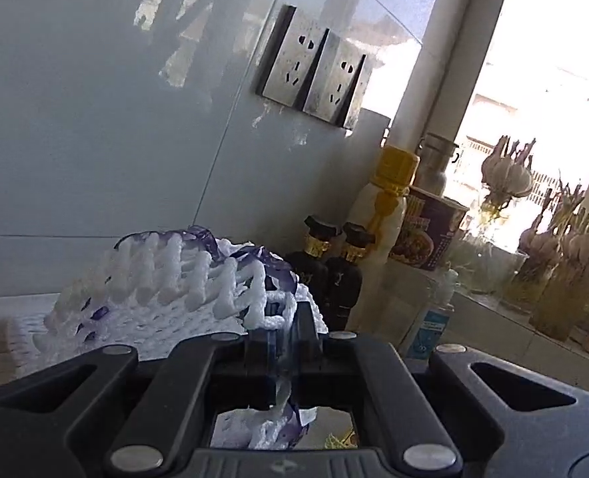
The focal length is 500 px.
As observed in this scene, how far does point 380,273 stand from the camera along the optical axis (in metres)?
0.60

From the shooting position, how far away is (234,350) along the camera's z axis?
0.11 meters

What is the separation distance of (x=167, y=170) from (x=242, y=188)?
10.1 centimetres

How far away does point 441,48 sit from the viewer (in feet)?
2.31

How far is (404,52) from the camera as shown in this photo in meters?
0.61

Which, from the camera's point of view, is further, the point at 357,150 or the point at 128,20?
the point at 357,150

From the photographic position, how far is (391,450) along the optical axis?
6.4 cm

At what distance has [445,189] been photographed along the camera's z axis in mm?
687

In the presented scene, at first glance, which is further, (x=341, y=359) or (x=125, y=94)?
(x=125, y=94)

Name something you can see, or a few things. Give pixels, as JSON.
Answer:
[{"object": "white foam fruit net", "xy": [186, 285]}]

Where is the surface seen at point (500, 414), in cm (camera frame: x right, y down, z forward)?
(3.2, 2.8, 7.1)

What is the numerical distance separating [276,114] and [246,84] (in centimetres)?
5.8

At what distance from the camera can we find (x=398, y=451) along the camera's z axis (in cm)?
6.4

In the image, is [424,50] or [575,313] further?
[424,50]

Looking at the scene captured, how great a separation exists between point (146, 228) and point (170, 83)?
4.73 inches

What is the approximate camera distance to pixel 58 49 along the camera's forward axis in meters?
0.27

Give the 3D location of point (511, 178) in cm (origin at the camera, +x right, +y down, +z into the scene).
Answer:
(29.2, -7.7, 62.2)

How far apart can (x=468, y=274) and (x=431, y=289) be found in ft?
0.29
